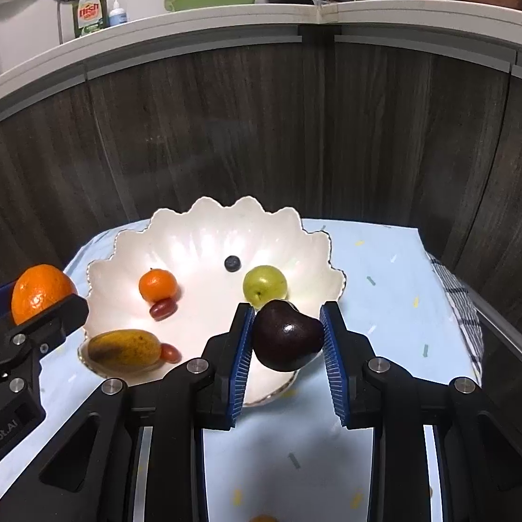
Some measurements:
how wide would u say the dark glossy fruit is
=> 1.0 inches
